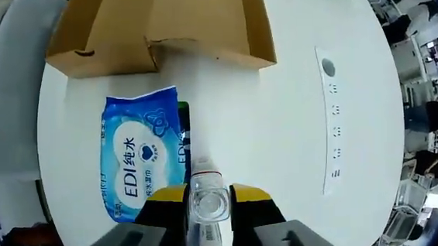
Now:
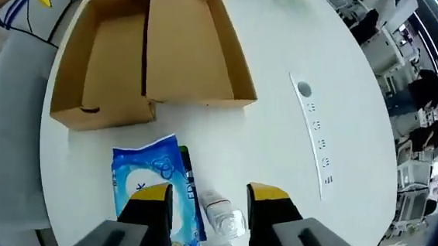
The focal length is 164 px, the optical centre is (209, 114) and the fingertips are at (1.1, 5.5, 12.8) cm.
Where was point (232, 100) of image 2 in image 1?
[247, 56]
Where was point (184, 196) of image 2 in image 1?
[174, 158]
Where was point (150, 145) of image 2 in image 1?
[146, 95]
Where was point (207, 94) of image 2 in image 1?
[219, 43]
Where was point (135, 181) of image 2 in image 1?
[124, 134]
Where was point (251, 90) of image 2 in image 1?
[271, 51]
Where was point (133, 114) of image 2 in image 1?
[132, 60]
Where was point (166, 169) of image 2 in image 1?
[159, 125]
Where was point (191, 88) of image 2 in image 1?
[202, 35]
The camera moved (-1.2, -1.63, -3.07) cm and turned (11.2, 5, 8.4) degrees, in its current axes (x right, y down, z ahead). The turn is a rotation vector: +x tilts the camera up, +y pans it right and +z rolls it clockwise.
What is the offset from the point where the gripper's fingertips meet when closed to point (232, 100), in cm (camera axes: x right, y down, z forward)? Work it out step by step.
Match in image 1: (247, 56)
Lens distortion: too large to triangulate
Estimated depth ≈ 21.6 cm
Right of the camera = (x − centre x) × depth / focal length = (232 − 209) × 21.6 / 164 = 3.0 cm
Down from the camera = (y − centre y) × depth / focal length = (100 − 114) × 21.6 / 164 = -1.8 cm
From the fingertips = (right, down, depth) − fingertips = (3.0, -1.8, 21.6) − (1.1, 5.5, 12.8) = (1.9, -7.3, 8.8) cm
Between the fingers? no
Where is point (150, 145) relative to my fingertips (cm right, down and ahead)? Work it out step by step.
Match in image 1: (146, 95)
Lens distortion: small
Corrected for the turn = (146, 95) rotated by (-11.2, -5, -8.4) degrees = (129, 138)
Disparity in x = 129 − 150 = -21 px
Pixels from centre = 129 − 209 = -80 px
Depth = (focal length × move right − pixels from centre × move ahead) / disparity = (164 × (-1.2) − (-80) × (-3.07)) / (-21) = (-196.8 − 245.6) / (-21) = -442.4 / (-21) = 21.1 cm
Right of the camera ≈ -8.1 cm
Down from the camera ≈ 4.3 cm
From the fingertips = (right, down, depth) − fingertips = (-8.1, 4.3, 21.1) − (1.1, 5.5, 12.8) = (-9.2, -1.2, 8.3) cm
Between the fingers? no
